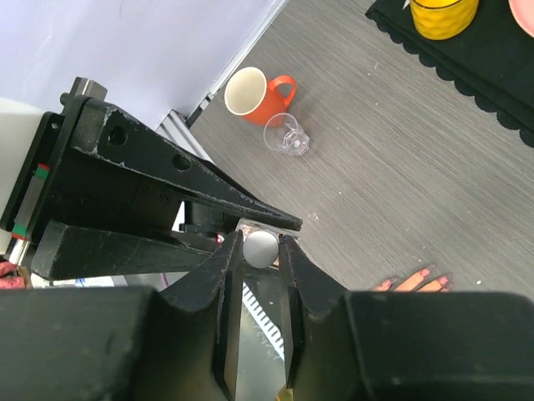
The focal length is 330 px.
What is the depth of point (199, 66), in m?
0.715
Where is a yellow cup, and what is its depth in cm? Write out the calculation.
Location: (442, 12)
Endpoints: (413, 20), (471, 20)
Apparent size = 471 − 413 = 58 px
True size ≈ 7.9 cm
Depth = focal length × true size / apparent size = 330 × 7.9 / 58 = 44.9 cm
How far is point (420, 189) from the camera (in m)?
0.488
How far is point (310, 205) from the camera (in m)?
0.570
